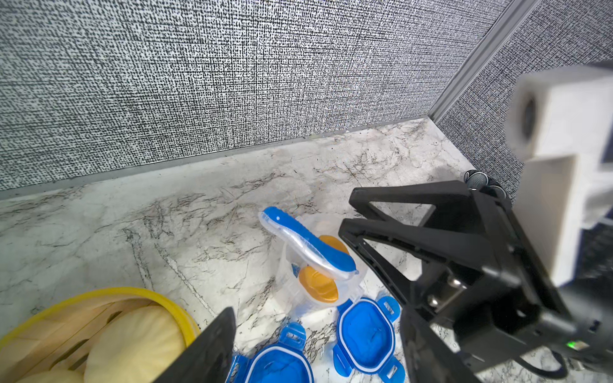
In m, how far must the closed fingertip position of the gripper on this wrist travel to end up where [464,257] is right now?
0.077

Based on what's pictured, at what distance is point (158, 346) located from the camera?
7.34 inches

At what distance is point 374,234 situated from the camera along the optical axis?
132 mm

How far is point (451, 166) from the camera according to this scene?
562mm

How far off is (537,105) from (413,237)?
0.233 feet

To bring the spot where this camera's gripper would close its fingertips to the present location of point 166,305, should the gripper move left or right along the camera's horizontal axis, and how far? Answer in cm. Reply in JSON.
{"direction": "left", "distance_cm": 14.1}

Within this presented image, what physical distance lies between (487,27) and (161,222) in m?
0.789

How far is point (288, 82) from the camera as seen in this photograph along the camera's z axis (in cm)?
38.9

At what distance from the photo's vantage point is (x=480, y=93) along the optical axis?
599 millimetres

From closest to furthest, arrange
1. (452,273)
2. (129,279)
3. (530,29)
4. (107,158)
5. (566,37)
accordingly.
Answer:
(452,273)
(129,279)
(107,158)
(566,37)
(530,29)

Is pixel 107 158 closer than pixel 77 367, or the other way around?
pixel 77 367

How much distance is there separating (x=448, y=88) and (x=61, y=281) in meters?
0.888

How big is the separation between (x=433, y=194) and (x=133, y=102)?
0.383 meters

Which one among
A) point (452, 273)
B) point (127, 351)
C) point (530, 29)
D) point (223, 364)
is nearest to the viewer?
point (223, 364)

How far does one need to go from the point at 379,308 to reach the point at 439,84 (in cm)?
60.3

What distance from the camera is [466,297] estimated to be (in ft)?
0.350

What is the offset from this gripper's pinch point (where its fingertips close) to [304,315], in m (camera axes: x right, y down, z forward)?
(-0.012, 0.103, 0.195)

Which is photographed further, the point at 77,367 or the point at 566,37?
the point at 566,37

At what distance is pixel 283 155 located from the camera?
42.6cm

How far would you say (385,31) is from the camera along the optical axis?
1.337 ft

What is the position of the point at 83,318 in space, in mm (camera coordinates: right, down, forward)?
(-223, 112, 207)

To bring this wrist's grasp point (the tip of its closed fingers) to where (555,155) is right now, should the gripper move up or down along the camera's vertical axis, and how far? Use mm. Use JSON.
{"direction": "up", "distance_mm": 65}

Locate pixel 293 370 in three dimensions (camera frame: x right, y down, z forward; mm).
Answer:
(-23, 196, 255)

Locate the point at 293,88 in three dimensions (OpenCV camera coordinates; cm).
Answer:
(-3.6, -18.7, 40.2)

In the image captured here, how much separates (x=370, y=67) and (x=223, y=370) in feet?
1.676

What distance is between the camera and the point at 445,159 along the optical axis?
57.1 centimetres
